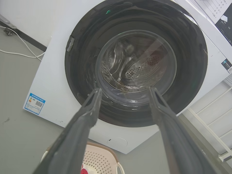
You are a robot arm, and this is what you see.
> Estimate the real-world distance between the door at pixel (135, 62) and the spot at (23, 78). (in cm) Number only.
68.5
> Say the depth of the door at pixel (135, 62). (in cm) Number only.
47.9
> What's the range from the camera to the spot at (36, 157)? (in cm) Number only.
50.5
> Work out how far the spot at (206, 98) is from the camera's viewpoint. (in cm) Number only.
155.9
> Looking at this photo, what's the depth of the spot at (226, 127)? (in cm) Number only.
149.9
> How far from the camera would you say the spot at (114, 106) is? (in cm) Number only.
51.5
